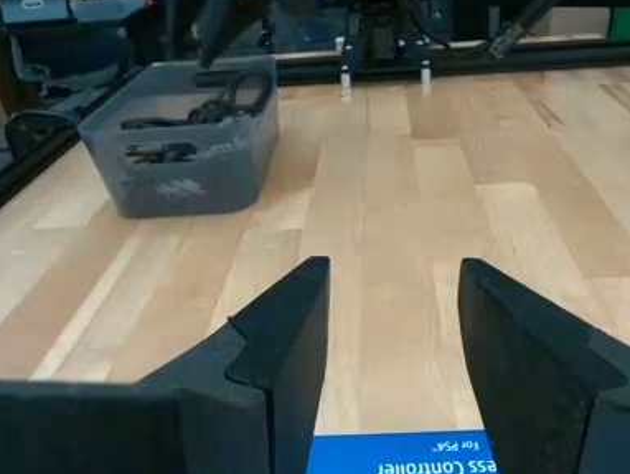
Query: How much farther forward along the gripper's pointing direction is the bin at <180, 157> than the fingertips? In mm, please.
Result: 324
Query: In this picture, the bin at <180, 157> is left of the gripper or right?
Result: left
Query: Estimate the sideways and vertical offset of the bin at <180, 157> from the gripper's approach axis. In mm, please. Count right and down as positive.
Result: [-148, 71]
